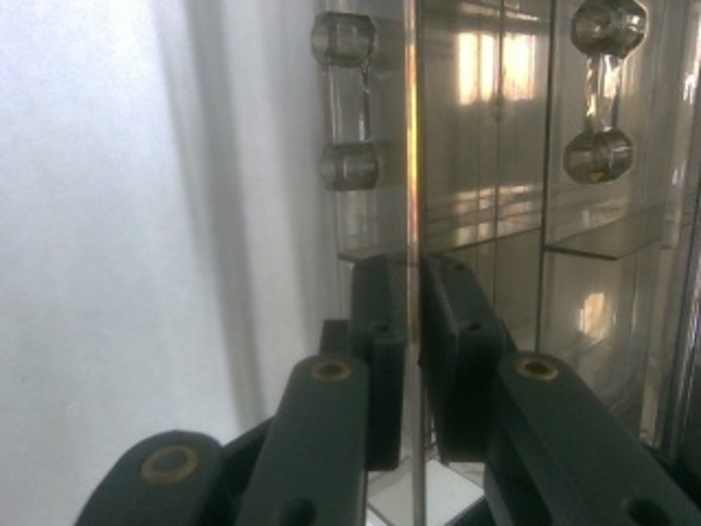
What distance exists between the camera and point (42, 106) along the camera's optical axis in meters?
0.11

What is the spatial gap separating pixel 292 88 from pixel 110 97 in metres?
0.05

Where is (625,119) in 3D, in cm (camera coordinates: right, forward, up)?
(5.7, 9.6, 3.0)

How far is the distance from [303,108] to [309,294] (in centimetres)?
6.1

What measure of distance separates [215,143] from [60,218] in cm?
4.4

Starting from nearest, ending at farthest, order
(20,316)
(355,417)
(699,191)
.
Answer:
(355,417) → (699,191) → (20,316)

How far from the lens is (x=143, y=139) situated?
0.12 m

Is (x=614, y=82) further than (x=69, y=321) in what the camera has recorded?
No

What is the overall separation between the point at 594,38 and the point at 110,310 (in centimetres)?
12.9

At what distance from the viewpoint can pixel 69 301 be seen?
12.0 centimetres

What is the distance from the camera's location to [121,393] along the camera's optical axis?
0.13 meters

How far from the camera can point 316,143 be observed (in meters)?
0.15

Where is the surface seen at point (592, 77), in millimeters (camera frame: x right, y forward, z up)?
(49, 94, 37)

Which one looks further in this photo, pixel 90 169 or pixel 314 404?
pixel 90 169

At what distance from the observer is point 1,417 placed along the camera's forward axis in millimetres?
116

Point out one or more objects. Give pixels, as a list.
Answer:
- clear dumbbell-shaped handle (347, 104)

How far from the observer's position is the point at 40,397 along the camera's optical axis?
120 millimetres

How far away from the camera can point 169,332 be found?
137 millimetres
